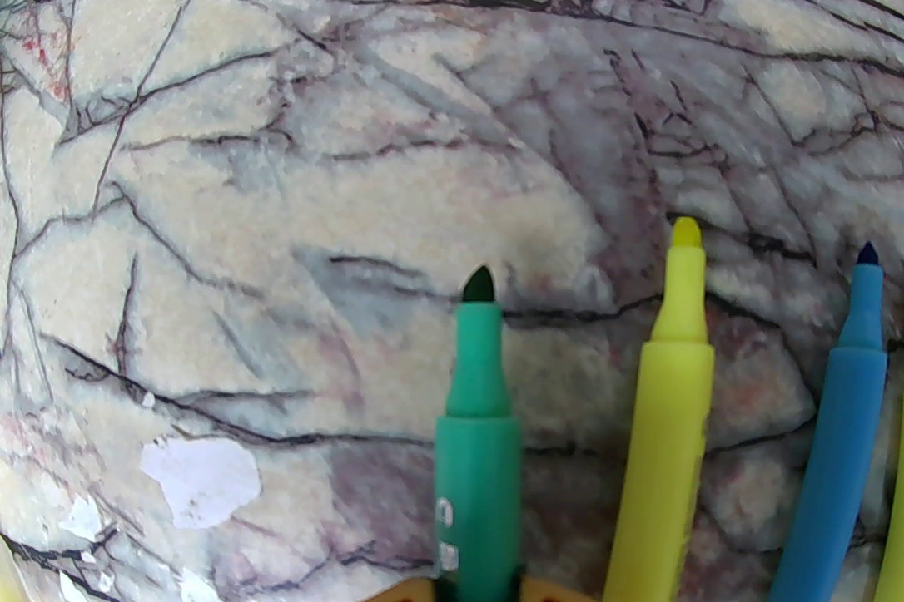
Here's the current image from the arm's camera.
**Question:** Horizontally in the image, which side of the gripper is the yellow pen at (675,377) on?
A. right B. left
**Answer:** A

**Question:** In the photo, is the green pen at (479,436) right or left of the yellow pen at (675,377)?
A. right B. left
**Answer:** B

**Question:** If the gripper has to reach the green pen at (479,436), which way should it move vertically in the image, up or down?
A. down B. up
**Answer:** B

